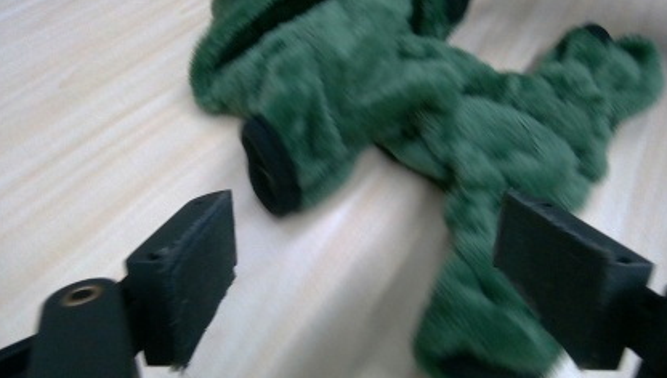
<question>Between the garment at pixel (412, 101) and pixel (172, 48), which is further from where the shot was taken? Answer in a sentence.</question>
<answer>Between pixel (172, 48) and the garment at pixel (412, 101), the greater distance from the camera belongs to pixel (172, 48).</answer>
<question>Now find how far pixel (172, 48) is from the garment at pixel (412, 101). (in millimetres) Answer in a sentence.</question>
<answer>The Euclidean distance from the garment at pixel (412, 101) to pixel (172, 48) measures 179 mm.</answer>
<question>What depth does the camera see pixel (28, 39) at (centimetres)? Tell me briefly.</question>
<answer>Pixel (28, 39) lies at roughly 24.2 cm from the camera.</answer>
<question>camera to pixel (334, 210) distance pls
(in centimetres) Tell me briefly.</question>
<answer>The camera is separated from pixel (334, 210) by 17.8 cm.</answer>
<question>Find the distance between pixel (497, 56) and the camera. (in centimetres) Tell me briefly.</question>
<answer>Along the camera's viewing axis, pixel (497, 56) is 24.8 cm out.</answer>
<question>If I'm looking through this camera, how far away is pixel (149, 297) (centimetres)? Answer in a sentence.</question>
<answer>From where the picture was taken, pixel (149, 297) is about 6.2 cm away.</answer>
